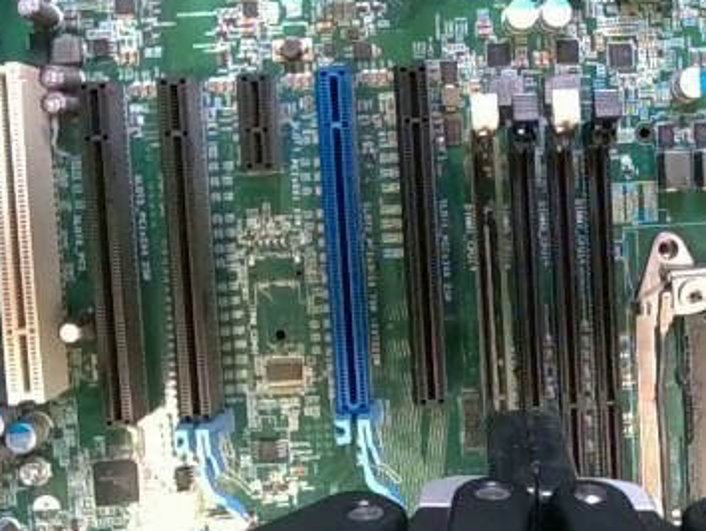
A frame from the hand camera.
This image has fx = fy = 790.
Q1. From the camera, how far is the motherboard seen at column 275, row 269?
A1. roughly 22cm

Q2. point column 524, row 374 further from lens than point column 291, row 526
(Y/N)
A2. Y

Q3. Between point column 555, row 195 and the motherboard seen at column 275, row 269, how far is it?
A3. roughly 8cm

